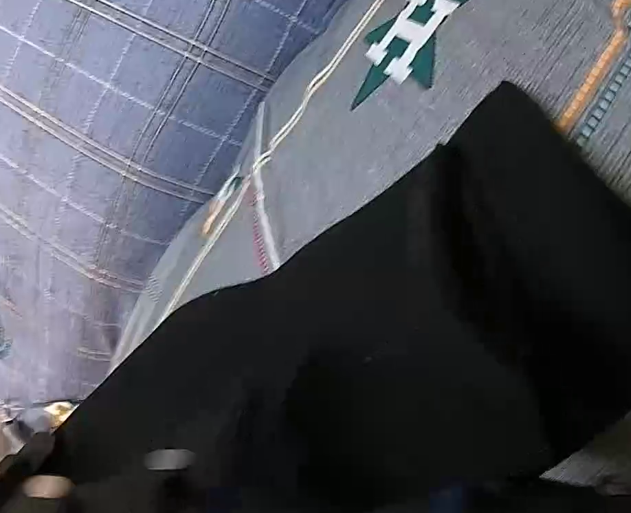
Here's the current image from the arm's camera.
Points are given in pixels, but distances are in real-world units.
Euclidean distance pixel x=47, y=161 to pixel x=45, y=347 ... 0.310m
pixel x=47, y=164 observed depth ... 0.452m
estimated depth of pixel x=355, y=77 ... 0.244m
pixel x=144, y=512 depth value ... 0.061m
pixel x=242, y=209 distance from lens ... 0.312m
